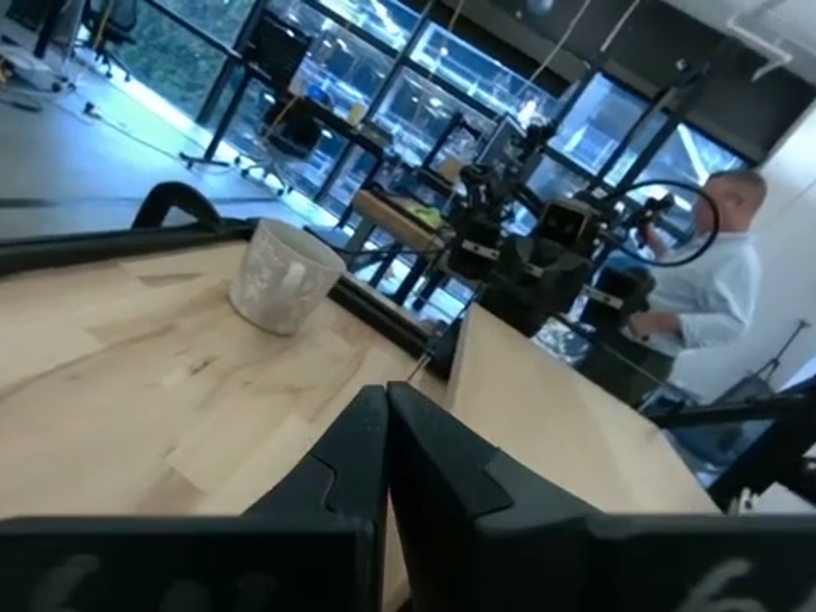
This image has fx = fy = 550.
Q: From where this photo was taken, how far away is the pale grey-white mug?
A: about 541 millimeters
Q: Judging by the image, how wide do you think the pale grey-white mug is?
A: about 94 millimeters
